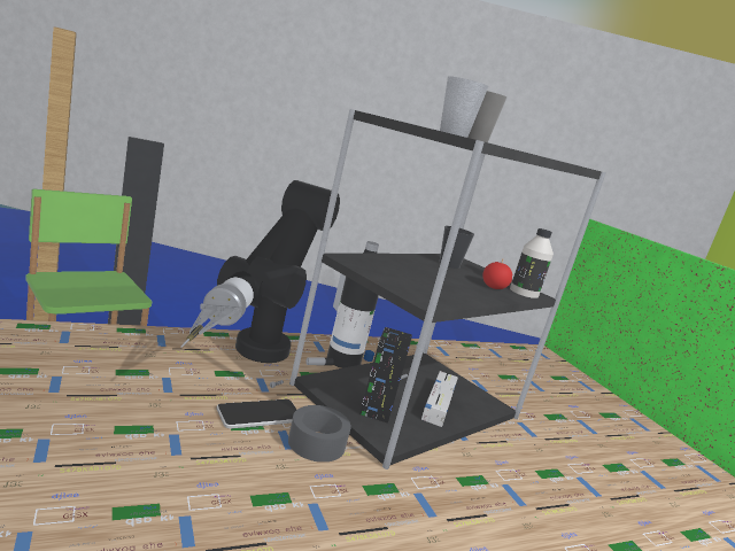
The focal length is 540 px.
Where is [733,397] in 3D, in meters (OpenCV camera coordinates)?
(0.866, 0.290, 1.285)

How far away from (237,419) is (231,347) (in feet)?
1.024

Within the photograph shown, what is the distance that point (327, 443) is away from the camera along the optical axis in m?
0.947

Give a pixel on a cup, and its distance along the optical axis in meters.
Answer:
[461, 105], 0.910 meters

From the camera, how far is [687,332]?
139.9 cm

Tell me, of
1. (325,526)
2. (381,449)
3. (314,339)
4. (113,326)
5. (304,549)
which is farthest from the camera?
(314,339)

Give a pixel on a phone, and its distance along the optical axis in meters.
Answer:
(256, 413), 1.036 meters

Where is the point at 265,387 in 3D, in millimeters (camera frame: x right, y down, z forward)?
(-216, 238, 1152)

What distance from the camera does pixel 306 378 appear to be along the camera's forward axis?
1.195 metres

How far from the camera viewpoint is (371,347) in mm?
1483

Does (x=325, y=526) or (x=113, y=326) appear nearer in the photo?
(x=325, y=526)

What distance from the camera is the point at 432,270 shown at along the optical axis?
3.902 ft

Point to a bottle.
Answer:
(353, 320)

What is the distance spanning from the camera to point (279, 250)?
4.074 feet

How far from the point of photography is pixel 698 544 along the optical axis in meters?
0.988

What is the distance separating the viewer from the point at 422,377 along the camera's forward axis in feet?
4.395

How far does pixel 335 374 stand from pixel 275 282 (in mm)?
252

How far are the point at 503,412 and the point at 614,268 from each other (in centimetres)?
64.5

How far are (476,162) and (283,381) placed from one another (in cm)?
63.6

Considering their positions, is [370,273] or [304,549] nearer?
[304,549]
